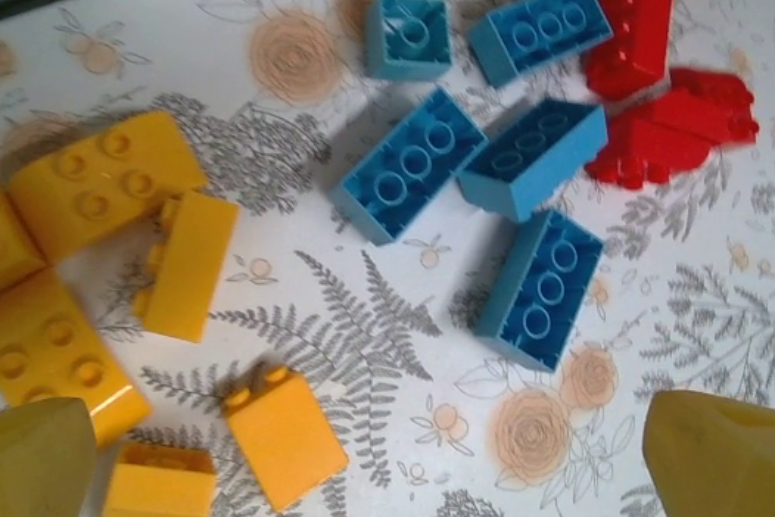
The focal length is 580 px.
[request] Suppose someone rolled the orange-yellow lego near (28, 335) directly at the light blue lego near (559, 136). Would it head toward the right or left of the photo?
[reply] right
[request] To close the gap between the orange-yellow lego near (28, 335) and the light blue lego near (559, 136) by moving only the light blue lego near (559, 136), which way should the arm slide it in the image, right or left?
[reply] left
